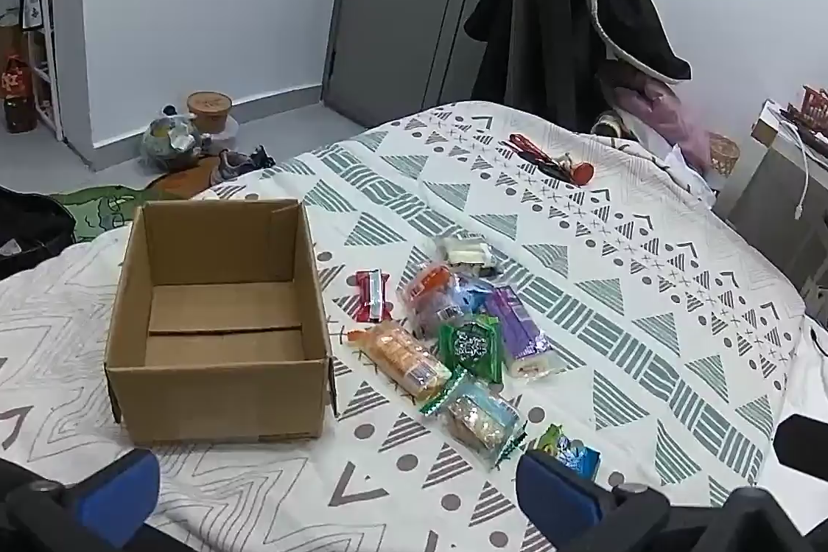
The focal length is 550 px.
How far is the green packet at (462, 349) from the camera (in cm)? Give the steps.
True size ≈ 5.6 cm
Opposite edges: (437, 349), (502, 349)
Apparent size = 502 − 437 = 65 px
Distance from the camera = focal length × true size / apparent size = 550 × 5.6 / 65 = 47.4 cm
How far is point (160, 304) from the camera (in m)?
0.492
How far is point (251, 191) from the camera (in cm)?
63.5
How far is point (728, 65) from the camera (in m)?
0.903
